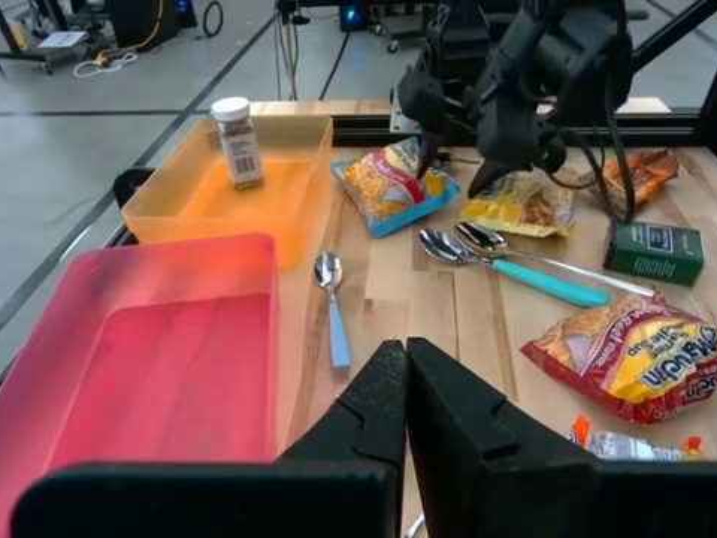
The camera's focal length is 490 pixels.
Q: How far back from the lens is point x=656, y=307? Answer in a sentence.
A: The range from the camera to point x=656, y=307 is 390 millimetres.
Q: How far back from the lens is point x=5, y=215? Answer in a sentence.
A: The range from the camera to point x=5, y=215 is 2414 millimetres.
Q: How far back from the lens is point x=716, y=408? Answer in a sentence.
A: The range from the camera to point x=716, y=408 is 361 millimetres.
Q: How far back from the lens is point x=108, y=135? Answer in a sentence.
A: The range from the camera to point x=108, y=135 is 3079 millimetres.
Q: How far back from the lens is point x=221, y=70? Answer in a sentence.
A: The range from the camera to point x=221, y=70 is 3861 millimetres.
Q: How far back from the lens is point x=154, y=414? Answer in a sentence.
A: The range from the camera to point x=154, y=414 is 385 millimetres.
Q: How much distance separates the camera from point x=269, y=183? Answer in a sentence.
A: Seen from the camera, point x=269, y=183 lies at a depth of 655 millimetres.
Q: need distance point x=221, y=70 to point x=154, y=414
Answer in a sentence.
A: The distance from point x=221, y=70 to point x=154, y=414 is 3978 millimetres.
